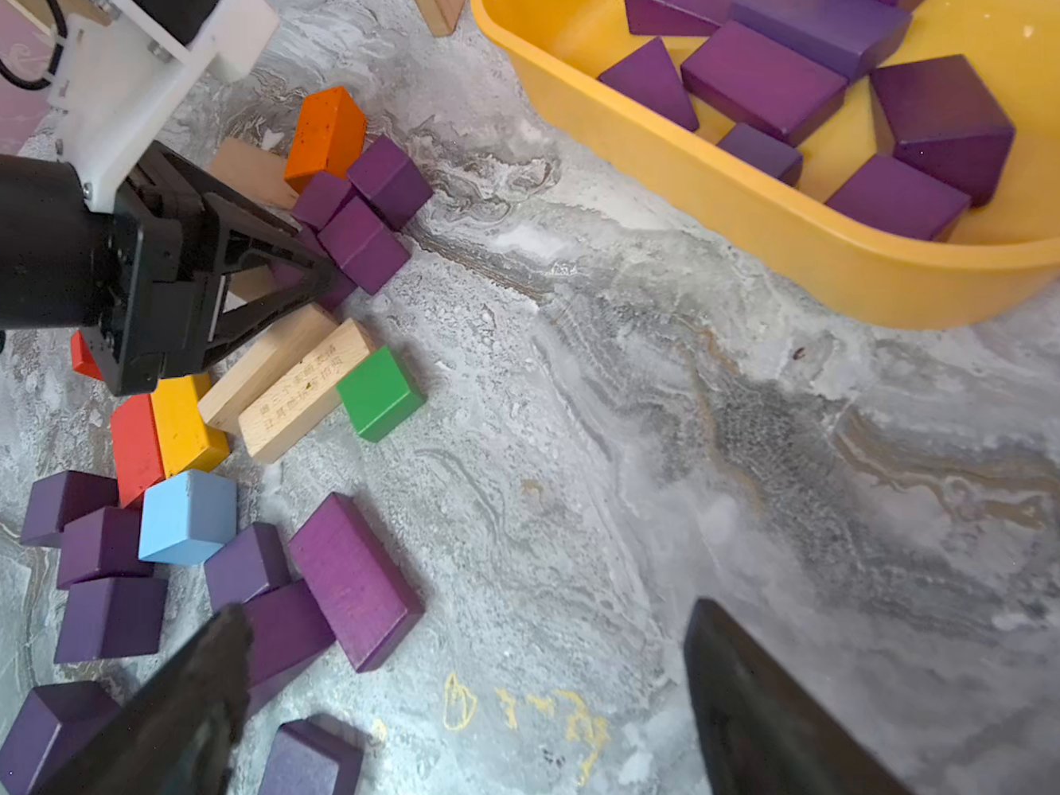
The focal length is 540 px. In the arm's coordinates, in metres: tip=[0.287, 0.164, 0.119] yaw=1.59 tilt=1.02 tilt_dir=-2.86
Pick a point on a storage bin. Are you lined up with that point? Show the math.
Storage bin: pixel (769, 248)
Spot straight below the gripper: (585, 640)
Gap right in the picture ≈ 0.081 m
Gap up in the picture ≈ 0.108 m
Picture right, in the arm's axes = (cos(yaw), sin(yaw)) = (cos(1.59), sin(1.59)) = (-0.019, 1.000)
Picture up, in the arm's axes = (-sin(yaw), cos(yaw)) = (-1.000, -0.019)
Move = gap right × picture right + gap up × picture up = 0.081 × (-0.019, 1.000) + 0.108 × (-1.000, -0.019) = (-0.110, 0.079) m
Target = tip + move = (0.287, 0.164) + (-0.110, 0.079) = (0.177, 0.243) m
Length of the move = √((-0.110)² + 0.079²) = 0.135 m
Lined up (within 0.02 m)? 0.135 ≥ 0.02, so no
